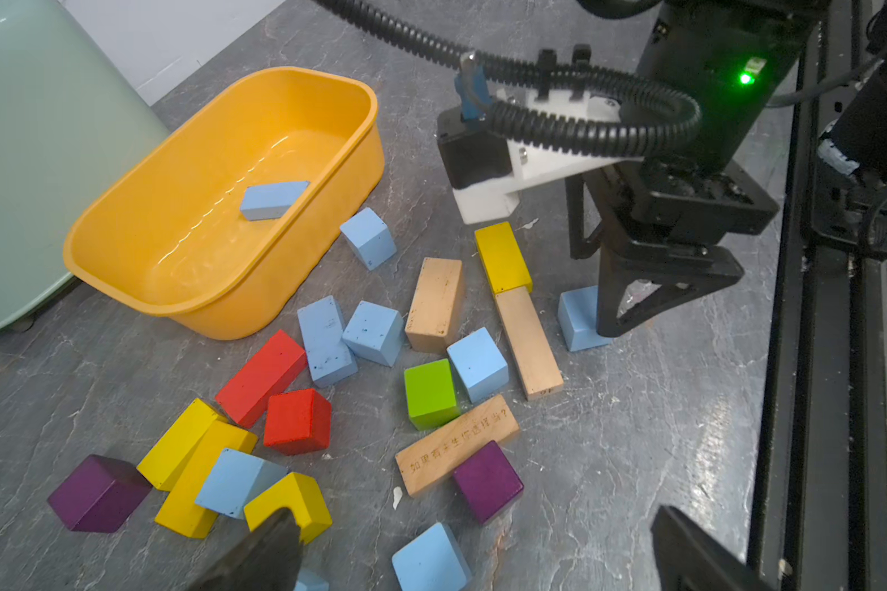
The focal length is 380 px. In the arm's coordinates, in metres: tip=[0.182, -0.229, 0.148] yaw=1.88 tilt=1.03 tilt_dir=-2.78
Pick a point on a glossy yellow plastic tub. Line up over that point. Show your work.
Glossy yellow plastic tub: at (163, 244)
Going straight down, the gripper lands at: (495, 536)
Offset right in the image ≈ -0.289 m
Offset up in the image ≈ 0.210 m
Image right, in the arm's axes = (cos(yaw), sin(yaw)) = (cos(1.88), sin(1.88)) = (-0.304, 0.953)
Image up, in the arm's axes = (-sin(yaw), cos(yaw)) = (-0.953, -0.304)
Move = offset right × image right + offset up × image up = -0.289 × (-0.304, 0.953) + 0.210 × (-0.953, -0.304) = (-0.112, -0.339) m
Target = tip + move = (0.182, -0.229) + (-0.112, -0.339) = (0.070, -0.568) m
Length of the move = √((-0.112)² + (-0.339)²) = 0.357 m
Lined up already (within 0.02 m)? 0.357 ≥ 0.02, so no
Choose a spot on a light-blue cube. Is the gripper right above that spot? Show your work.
Light-blue cube: at (430, 564)
Going straight down, the gripper lands at: (495, 536)
Offset right in the image ≈ -0.031 m
Offset up in the image ≈ -0.012 m
Image right, in the arm's axes = (cos(yaw), sin(yaw)) = (cos(1.88), sin(1.88)) = (-0.304, 0.953)
Image up, in the arm's axes = (-sin(yaw), cos(yaw)) = (-0.953, -0.304)
Move = offset right × image right + offset up × image up = -0.031 × (-0.304, 0.953) + (-0.012) × (-0.953, -0.304) = (0.021, -0.026) m
Target = tip + move = (0.182, -0.229) + (0.021, -0.026) = (0.203, -0.255) m
Length of the move = √(0.021² + (-0.026)²) = 0.033 m
Lined up (within 0.02 m)? 0.033 ≥ 0.02, so no
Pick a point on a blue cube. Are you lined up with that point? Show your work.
Blue cube: at (366, 232)
Going straight down, the gripper lands at: (495, 536)
Offset right in the image ≈ -0.095 m
Offset up in the image ≈ 0.195 m
Image right, in the arm's axes = (cos(yaw), sin(yaw)) = (cos(1.88), sin(1.88)) = (-0.304, 0.953)
Image up, in the arm's axes = (-sin(yaw), cos(yaw)) = (-0.953, -0.304)
Move = offset right × image right + offset up × image up = -0.095 × (-0.304, 0.953) + 0.195 × (-0.953, -0.304) = (-0.157, -0.150) m
Target = tip + move = (0.182, -0.229) + (-0.157, -0.150) = (0.025, -0.379) m
Length of the move = √((-0.157)² + (-0.150)²) = 0.217 m
Lined up (within 0.02 m)? 0.217 ≥ 0.02, so no
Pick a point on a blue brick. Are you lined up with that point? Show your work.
Blue brick: at (332, 364)
Going straight down, the gripper lands at: (495, 536)
Offset right in the image ≈ -0.110 m
Offset up in the image ≈ 0.097 m
Image right, in the arm's axes = (cos(yaw), sin(yaw)) = (cos(1.88), sin(1.88)) = (-0.304, 0.953)
Image up, in the arm's axes = (-sin(yaw), cos(yaw)) = (-0.953, -0.304)
Move = offset right × image right + offset up × image up = -0.110 × (-0.304, 0.953) + 0.097 × (-0.953, -0.304) = (-0.059, -0.134) m
Target = tip + move = (0.182, -0.229) + (-0.059, -0.134) = (0.123, -0.363) m
Length of the move = √((-0.059)² + (-0.134)²) = 0.146 m
Lined up (within 0.02 m)? 0.146 ≥ 0.02, so no
